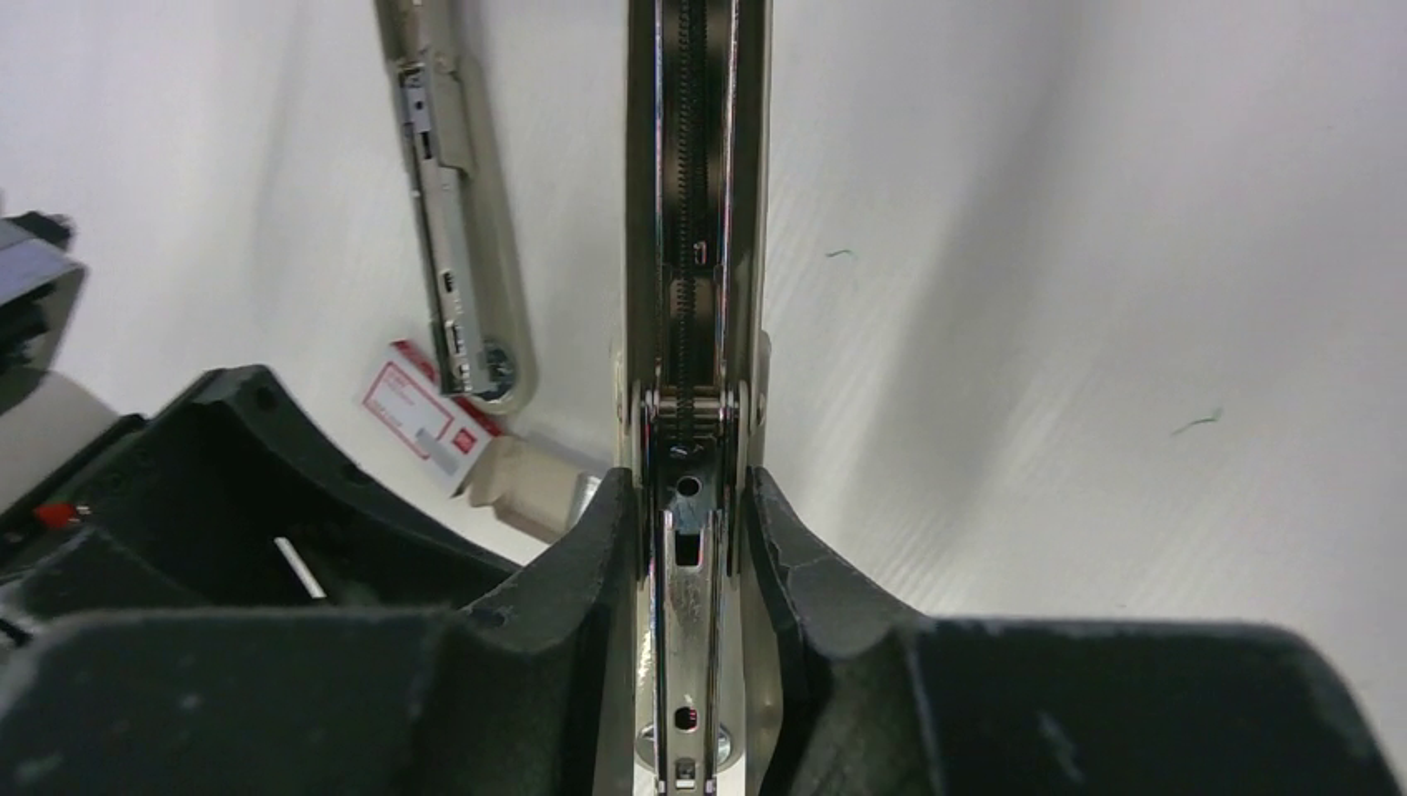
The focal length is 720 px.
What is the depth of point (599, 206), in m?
0.297
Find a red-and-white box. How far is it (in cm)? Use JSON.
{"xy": [437, 423], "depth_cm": 32.9}
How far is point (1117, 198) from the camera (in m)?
0.238
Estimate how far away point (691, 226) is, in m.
0.117
